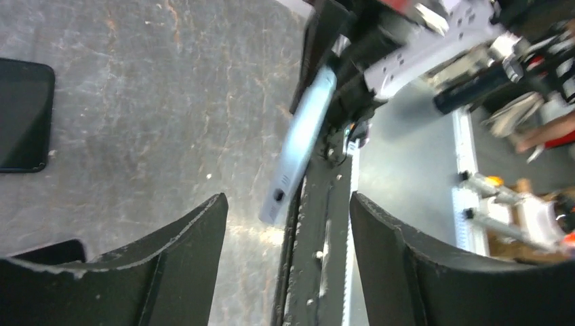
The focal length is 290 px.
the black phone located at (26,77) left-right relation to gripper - left
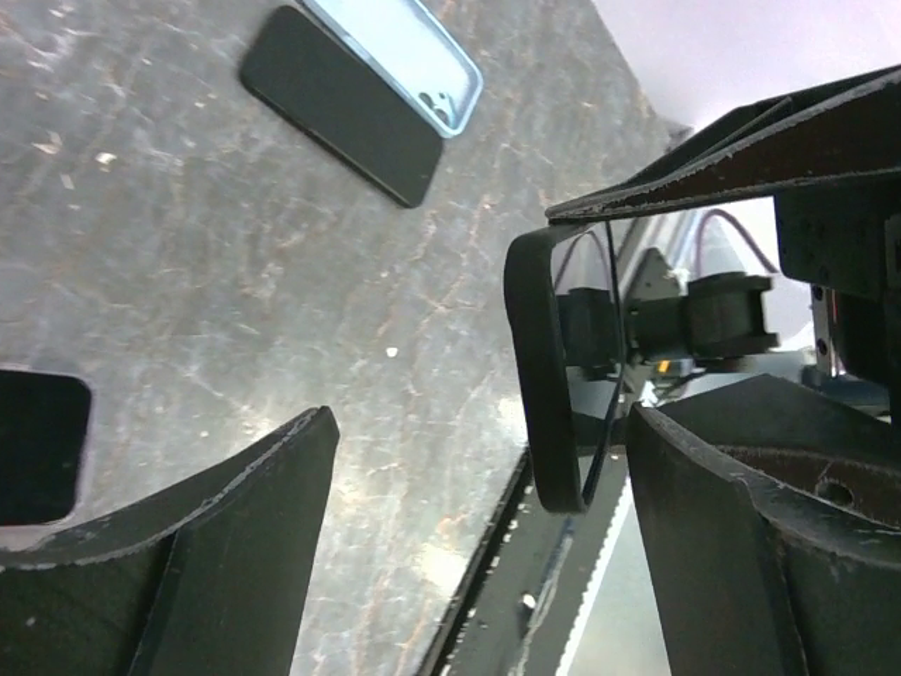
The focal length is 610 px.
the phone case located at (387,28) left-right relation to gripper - left
